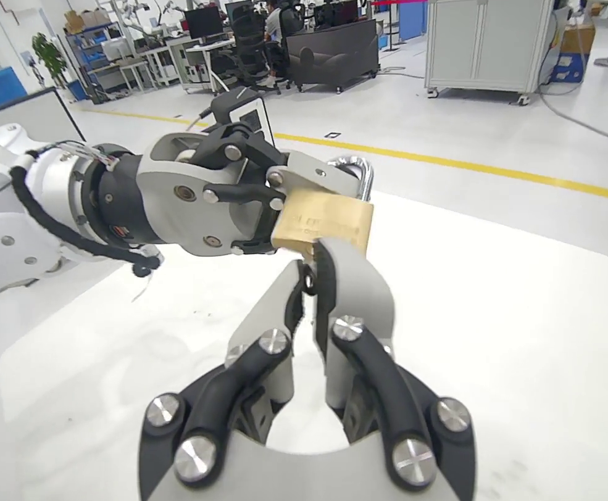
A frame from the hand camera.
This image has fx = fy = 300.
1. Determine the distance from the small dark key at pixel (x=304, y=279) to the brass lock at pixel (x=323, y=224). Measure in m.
0.039m
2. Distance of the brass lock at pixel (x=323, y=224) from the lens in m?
0.147m
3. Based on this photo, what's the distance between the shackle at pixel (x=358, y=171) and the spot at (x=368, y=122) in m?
2.801m
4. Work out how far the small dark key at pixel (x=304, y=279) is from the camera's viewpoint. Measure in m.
0.117m
